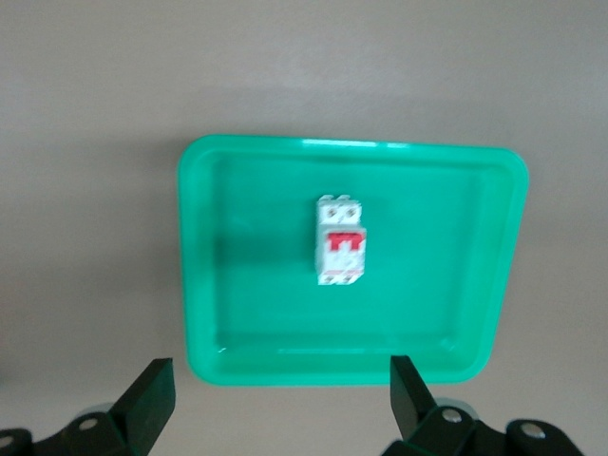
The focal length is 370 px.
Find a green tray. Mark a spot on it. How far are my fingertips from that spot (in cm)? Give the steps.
Where the fingertips would meet: at (282, 363), depth ≈ 16.4 cm
Green tray: at (442, 204), depth ≈ 38.4 cm
Ahead = object depth − fingertip depth = 38.4 − 16.4 = 22.0 cm
Right of the fingertips ≈ 15.3 cm
Down from the fingertips ≈ -8.6 cm
Straight-line distance = √(ahead² + right² + down²) = √(22.0² + 15.3² + (-8.6)²) = 28.1 cm
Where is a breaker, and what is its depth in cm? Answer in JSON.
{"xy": [340, 233], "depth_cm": 31.4}
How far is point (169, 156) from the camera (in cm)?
35.0
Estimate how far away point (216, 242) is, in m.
0.378
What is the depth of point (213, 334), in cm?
40.2
